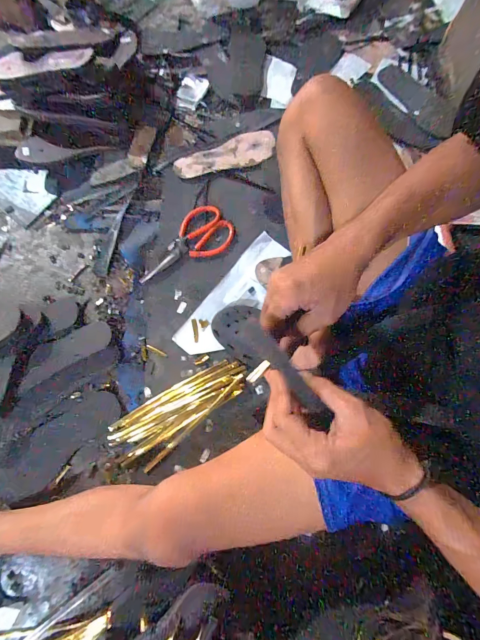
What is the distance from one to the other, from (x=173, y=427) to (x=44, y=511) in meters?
0.234

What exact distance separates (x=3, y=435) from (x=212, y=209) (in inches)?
23.49

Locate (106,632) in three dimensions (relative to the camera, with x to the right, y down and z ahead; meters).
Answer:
(-0.205, 0.477, 0.447)

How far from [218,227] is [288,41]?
2.041 ft

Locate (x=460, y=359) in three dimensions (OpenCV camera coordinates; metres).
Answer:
(0.199, 0.036, 0.286)

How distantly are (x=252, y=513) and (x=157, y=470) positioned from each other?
19.7 centimetres

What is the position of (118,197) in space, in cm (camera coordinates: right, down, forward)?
(-26.5, -26.5, 67.0)

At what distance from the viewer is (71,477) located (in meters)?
0.523

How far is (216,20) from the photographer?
0.864m

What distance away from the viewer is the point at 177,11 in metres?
0.858

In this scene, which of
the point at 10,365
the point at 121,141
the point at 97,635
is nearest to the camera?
the point at 97,635

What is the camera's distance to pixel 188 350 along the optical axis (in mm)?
583

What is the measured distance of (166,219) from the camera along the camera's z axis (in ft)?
2.156

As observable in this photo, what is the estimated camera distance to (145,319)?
1.990ft

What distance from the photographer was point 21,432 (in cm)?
55.6

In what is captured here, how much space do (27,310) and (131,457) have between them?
363mm

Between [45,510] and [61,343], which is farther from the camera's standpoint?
[61,343]

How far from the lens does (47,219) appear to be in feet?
2.184

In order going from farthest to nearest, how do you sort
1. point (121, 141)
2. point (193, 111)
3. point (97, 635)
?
1. point (193, 111)
2. point (121, 141)
3. point (97, 635)

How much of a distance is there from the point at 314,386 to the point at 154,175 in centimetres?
60.6

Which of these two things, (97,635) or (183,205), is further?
(183,205)

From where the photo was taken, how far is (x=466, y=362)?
28.3 centimetres

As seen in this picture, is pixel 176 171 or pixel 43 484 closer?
pixel 43 484
